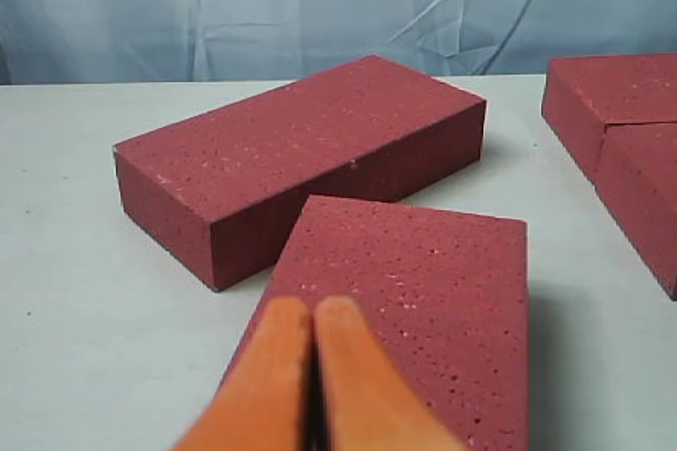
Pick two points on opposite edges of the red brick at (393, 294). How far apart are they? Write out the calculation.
Actual size ≈ 12.9 cm
Endpoints: (288, 244), (526, 357)
Size in pixels = √((526 − 288)² + (357 − 244)²) = 263 px
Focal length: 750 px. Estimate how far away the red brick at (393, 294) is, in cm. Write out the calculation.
Depth = focal length × actual size / size in pixels = 750 × 12.9 / 263 = 36.8 cm
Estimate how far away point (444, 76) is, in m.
0.771
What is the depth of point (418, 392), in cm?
30.0
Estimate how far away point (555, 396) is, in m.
0.363
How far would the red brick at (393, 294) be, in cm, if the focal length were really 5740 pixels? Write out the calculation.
Depth = focal length × actual size / size in pixels = 5740 × 12.9 / 263 = 281.5 cm
